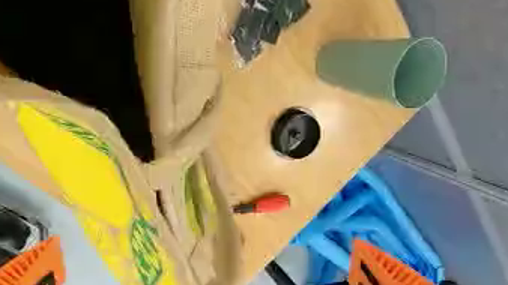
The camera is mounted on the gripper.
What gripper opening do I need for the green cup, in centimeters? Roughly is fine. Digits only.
8
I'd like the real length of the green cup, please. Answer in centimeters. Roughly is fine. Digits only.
17
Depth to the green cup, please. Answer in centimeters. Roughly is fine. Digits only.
48
